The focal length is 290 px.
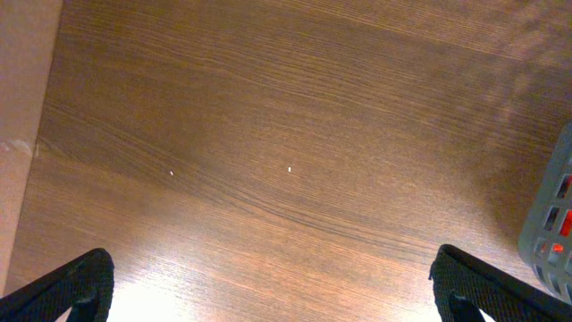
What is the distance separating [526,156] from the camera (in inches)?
13.55

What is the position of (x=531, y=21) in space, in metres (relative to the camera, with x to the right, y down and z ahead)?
(0.287, -0.166, 0.339)

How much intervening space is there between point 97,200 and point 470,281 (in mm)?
471

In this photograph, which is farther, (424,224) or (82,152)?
(82,152)

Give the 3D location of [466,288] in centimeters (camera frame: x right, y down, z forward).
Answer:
(4.9, 3.5, 7.9)

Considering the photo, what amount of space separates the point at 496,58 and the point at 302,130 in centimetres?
24.8

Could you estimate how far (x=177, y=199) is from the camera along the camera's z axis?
1.319 ft

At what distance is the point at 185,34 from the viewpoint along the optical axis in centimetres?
39.2

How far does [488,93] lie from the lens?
0.347 meters

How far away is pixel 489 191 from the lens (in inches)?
13.83

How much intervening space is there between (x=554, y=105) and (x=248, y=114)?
1.214ft

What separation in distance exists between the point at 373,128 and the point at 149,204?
0.322 metres

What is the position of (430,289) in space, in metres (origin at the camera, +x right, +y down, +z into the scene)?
(0.181, 0.161, 0.364)

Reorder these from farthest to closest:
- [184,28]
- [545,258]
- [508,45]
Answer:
[184,28]
[508,45]
[545,258]

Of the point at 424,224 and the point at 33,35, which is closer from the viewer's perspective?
the point at 424,224

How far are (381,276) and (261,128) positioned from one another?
0.810ft

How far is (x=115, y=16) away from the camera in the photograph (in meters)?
0.404

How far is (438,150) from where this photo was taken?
35.7 centimetres

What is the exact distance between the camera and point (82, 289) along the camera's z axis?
80mm

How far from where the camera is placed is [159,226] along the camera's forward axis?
407 millimetres

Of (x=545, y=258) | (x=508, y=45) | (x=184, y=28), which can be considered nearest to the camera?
(x=545, y=258)

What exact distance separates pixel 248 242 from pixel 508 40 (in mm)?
409

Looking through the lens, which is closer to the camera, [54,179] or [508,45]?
[508,45]
